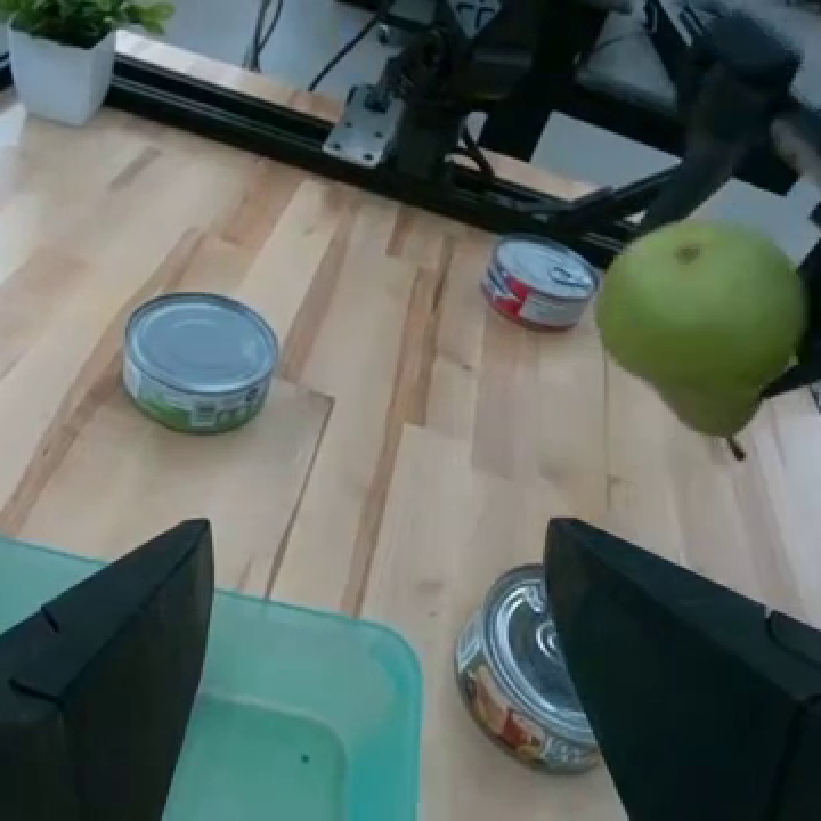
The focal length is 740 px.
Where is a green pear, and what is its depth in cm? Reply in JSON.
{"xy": [701, 299], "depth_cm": 26.5}
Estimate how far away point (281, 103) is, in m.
0.713
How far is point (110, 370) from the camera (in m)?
0.425
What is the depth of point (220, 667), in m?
0.295
